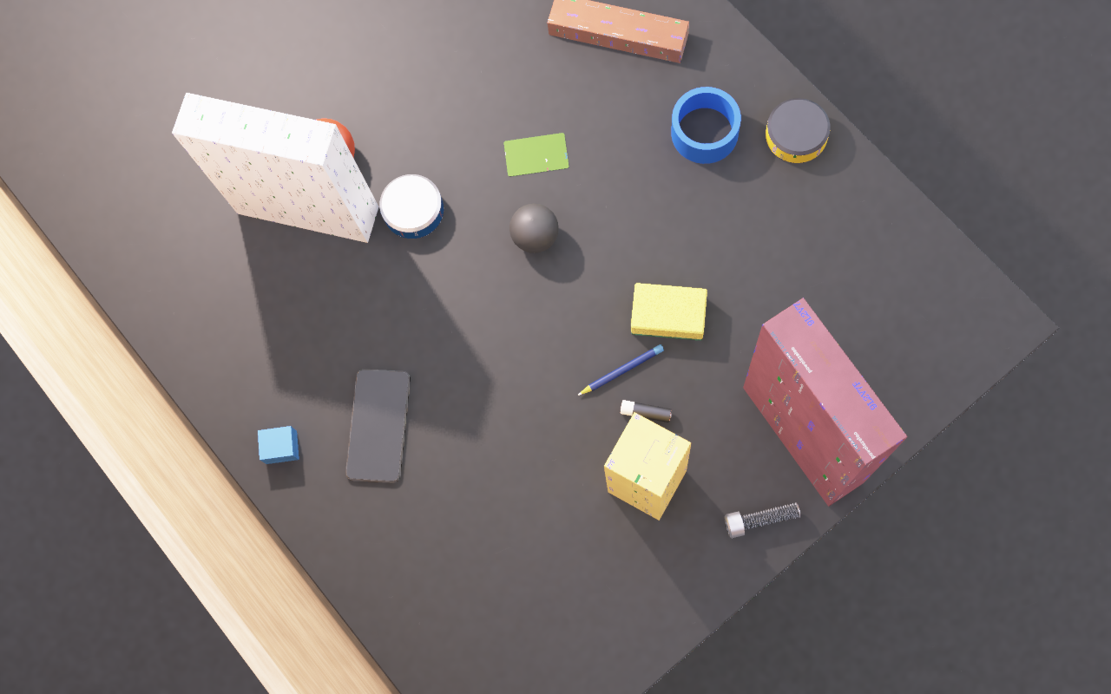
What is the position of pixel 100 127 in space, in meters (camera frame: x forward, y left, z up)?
(1.924, 0.657, 0.318)

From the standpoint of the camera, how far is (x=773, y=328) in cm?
147.2

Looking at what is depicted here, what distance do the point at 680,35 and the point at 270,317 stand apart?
27.23 inches

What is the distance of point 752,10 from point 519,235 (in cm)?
132.5

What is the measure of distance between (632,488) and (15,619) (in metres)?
1.591

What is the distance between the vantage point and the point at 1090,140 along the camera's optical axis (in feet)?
9.013

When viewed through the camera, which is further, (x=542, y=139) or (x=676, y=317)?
(x=542, y=139)

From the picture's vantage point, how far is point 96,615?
2618mm

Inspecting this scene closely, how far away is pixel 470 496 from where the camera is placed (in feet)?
5.731

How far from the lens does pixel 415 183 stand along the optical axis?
72.11 inches

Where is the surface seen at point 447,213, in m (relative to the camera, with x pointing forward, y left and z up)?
(1.854, 0.150, 0.185)

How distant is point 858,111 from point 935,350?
3.804 ft

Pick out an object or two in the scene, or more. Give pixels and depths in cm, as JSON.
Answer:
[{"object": "card", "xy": [535, 154], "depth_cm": 186.8}, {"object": "can", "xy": [798, 130], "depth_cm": 181.6}]

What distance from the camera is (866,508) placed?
2.577 meters

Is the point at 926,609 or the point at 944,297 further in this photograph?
the point at 926,609

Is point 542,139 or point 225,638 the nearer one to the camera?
point 542,139

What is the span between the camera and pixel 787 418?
64.21 inches

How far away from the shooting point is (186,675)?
101.40 inches
